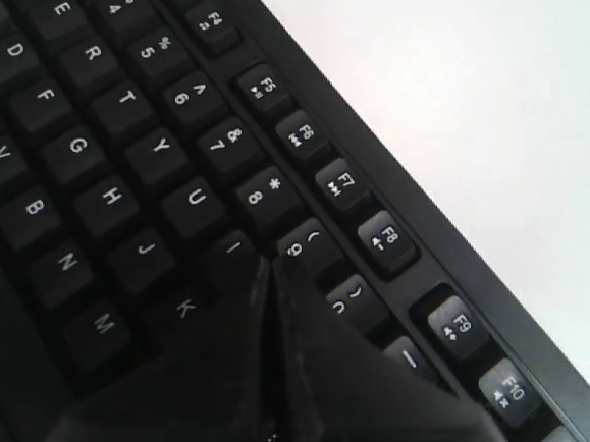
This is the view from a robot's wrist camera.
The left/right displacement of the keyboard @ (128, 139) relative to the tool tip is 4 centimetres to the left.
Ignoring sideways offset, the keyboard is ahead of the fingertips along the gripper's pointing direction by 4 centimetres.
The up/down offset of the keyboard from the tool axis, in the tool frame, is 3 centimetres up.
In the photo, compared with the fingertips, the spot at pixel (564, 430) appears lower.
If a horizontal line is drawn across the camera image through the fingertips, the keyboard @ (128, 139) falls above it.
